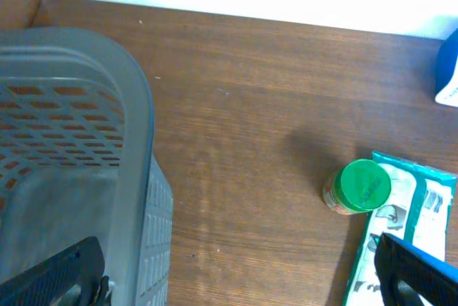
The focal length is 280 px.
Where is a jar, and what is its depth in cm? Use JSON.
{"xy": [357, 185], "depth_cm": 35.5}
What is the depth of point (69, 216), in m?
0.40
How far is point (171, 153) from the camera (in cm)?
45.1
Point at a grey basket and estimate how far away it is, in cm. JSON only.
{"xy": [66, 181], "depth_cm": 41.3}
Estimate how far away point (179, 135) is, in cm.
46.0
